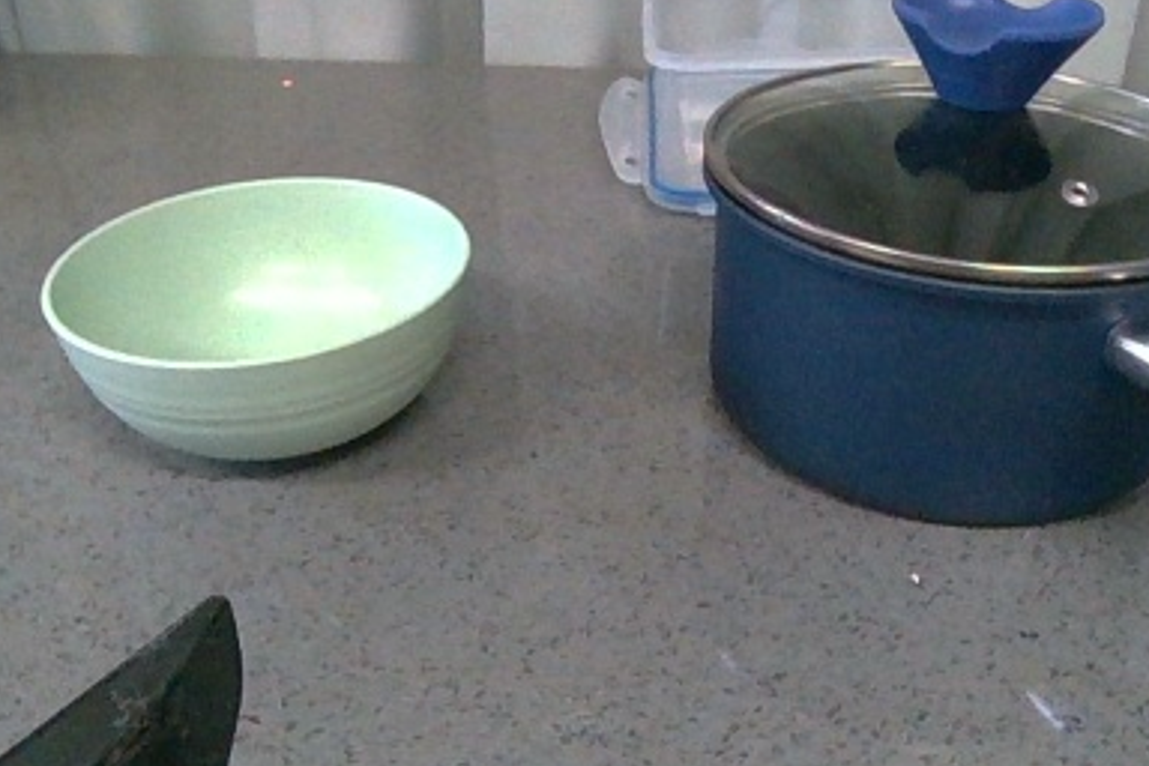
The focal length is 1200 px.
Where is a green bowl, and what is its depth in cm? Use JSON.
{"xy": [258, 318], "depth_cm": 42.7}
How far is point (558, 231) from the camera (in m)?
0.53
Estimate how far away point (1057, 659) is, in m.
0.30
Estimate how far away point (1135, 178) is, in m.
0.35
